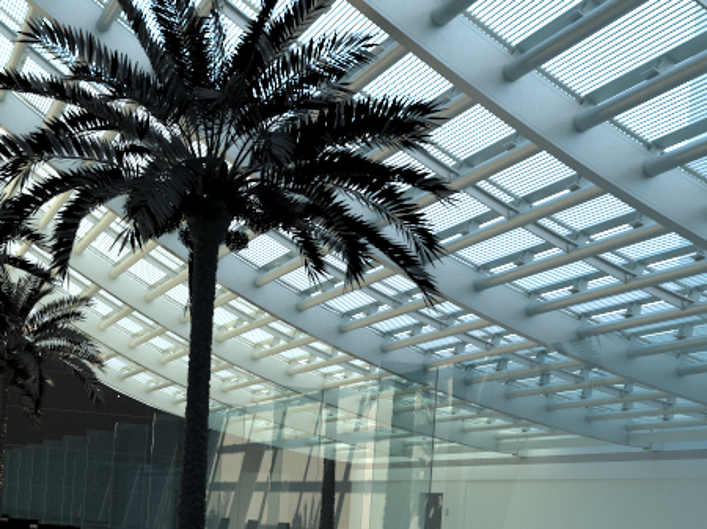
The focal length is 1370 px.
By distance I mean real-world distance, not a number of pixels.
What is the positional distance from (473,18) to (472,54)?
0.42m

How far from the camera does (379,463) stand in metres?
11.0

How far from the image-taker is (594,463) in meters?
8.73

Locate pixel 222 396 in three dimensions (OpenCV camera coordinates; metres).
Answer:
(-3.69, 3.69, 38.49)

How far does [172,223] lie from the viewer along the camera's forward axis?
543 inches

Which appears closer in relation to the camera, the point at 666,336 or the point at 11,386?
the point at 666,336

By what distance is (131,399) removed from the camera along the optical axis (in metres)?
44.2

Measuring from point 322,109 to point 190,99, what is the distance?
149cm

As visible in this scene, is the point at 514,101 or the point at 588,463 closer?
the point at 588,463

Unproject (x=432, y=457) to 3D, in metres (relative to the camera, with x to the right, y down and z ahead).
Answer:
(0.65, 1.56, 11.11)

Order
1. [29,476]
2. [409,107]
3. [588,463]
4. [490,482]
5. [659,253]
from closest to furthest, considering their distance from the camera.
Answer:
[588,463] < [490,482] < [409,107] < [659,253] < [29,476]

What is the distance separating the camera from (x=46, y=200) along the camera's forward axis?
1447 cm

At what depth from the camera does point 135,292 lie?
3191cm

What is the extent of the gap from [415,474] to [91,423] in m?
33.9

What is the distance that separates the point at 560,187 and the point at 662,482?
1006 centimetres

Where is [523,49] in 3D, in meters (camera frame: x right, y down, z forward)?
(1.79, -2.22, 15.25)

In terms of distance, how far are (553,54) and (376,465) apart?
5230 mm

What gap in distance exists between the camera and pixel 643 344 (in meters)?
8.41

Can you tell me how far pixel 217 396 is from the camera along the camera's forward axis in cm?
3845

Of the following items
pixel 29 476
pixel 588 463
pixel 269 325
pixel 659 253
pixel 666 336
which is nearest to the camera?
pixel 666 336

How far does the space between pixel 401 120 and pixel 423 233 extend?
1.72 metres

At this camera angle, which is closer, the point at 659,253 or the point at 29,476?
the point at 659,253

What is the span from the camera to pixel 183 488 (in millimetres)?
13754
